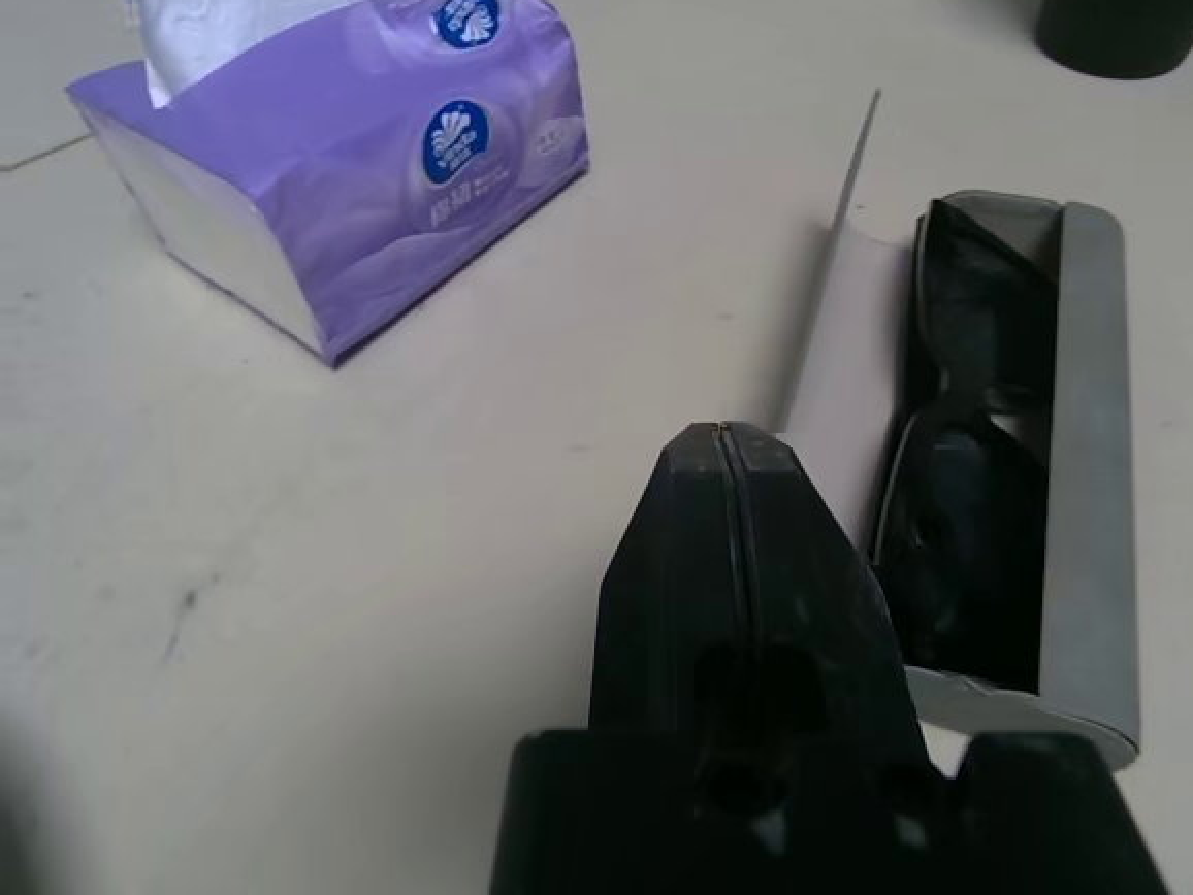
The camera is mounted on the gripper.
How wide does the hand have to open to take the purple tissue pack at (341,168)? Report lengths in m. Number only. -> 0.085
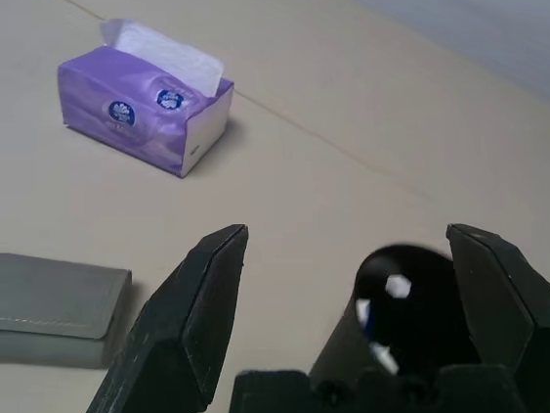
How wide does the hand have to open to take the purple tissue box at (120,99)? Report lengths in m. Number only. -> 0.081
